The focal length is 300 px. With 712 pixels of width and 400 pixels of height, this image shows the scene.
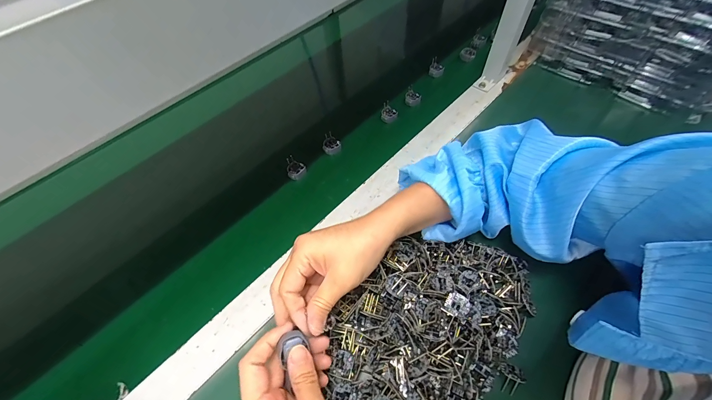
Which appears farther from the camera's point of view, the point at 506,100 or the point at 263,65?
the point at 263,65

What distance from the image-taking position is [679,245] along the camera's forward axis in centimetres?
16.2

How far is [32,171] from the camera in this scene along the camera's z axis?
1.711 feet

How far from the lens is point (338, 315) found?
1.123 feet

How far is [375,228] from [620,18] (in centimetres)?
49.8

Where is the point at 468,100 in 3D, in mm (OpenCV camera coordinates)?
(192, -170, 518)

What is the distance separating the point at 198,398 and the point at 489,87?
0.60 m

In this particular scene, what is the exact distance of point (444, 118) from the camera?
501mm

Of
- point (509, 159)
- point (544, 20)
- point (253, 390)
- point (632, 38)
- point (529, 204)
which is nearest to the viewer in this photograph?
point (253, 390)

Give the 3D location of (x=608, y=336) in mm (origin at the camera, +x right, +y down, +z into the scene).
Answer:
(173, 93, 208)

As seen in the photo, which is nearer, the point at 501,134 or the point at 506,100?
the point at 501,134

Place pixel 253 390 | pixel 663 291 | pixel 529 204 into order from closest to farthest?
pixel 663 291
pixel 253 390
pixel 529 204

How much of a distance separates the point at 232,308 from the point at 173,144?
64.2cm

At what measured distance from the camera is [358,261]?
266 mm

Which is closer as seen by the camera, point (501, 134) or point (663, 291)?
point (663, 291)

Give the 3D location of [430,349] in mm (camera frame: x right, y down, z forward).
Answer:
(76, 152, 308)

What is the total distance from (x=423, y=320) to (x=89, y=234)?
97.2cm

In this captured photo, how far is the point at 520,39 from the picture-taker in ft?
2.03

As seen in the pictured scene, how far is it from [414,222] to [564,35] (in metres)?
0.47

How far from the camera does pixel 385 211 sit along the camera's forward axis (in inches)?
11.65

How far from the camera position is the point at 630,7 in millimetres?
434

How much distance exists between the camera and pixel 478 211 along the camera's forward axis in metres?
0.32

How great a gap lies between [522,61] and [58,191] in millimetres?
1094
